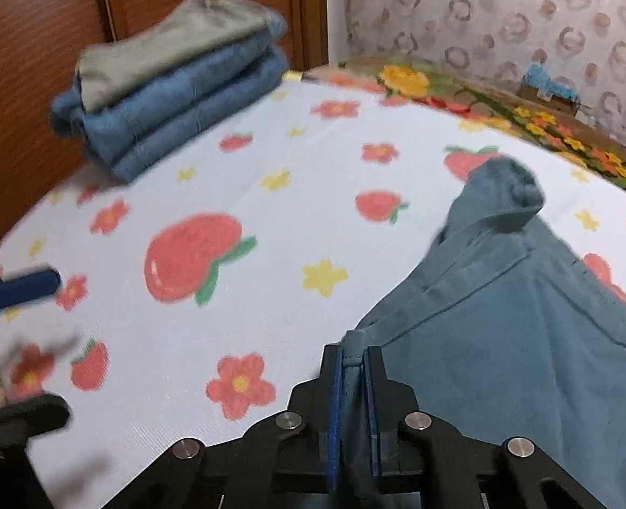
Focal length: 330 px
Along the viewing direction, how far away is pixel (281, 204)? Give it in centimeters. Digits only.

22.0

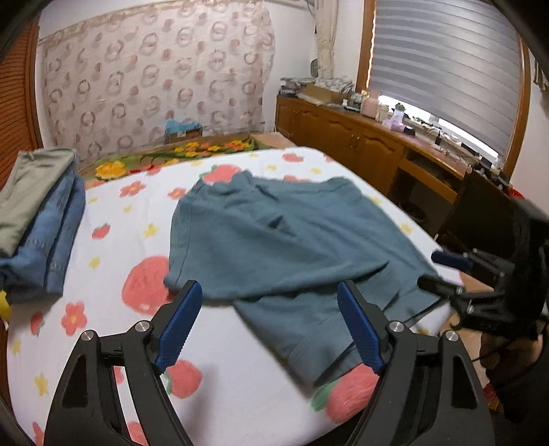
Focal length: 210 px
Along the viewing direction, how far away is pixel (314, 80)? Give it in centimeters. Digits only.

171.0

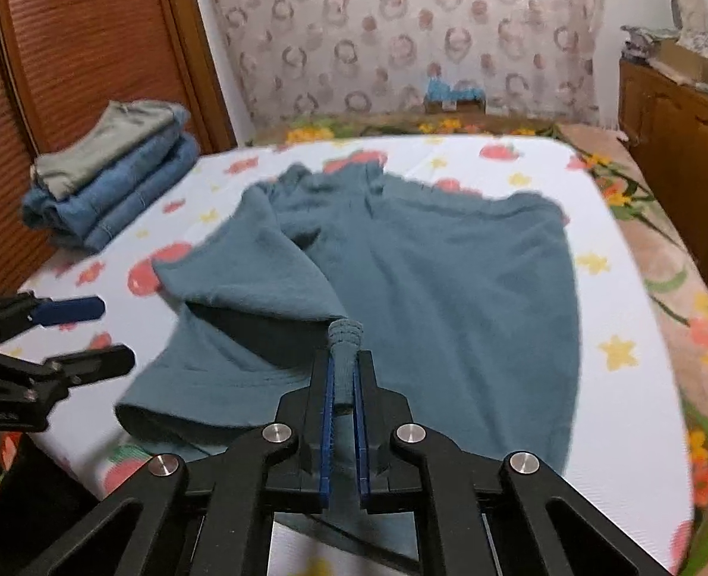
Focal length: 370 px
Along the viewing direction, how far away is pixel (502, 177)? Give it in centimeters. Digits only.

36.1

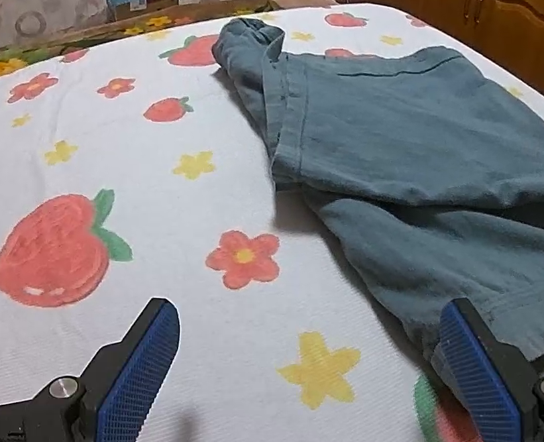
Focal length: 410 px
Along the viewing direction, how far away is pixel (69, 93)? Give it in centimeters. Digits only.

31.2

